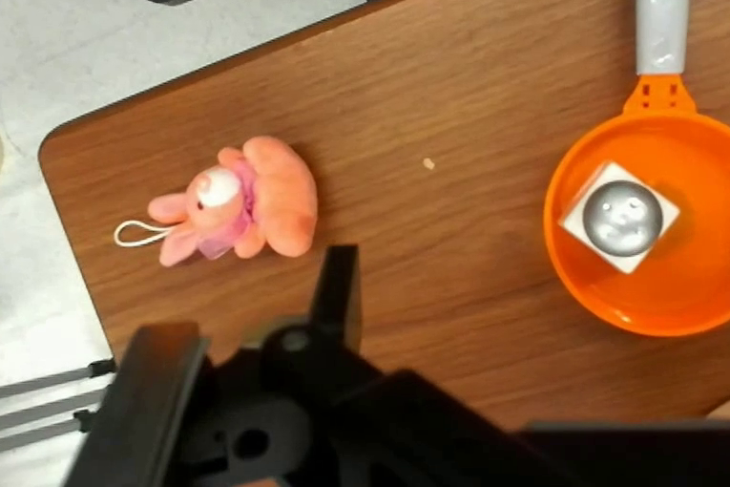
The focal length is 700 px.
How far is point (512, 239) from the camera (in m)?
0.315
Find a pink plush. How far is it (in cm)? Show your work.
Pixel: (247, 203)
Edge pixels: (228, 148), (236, 253)
Span in pixels = √((236 - 228)² + (253 - 148)²) = 105 px
Physical span ≈ 4.6 cm
Distance = focal length · physical span / span in pixels = 700 · 4.6 / 105 = 30.7 cm
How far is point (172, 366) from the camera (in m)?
0.105
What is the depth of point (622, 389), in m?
0.316
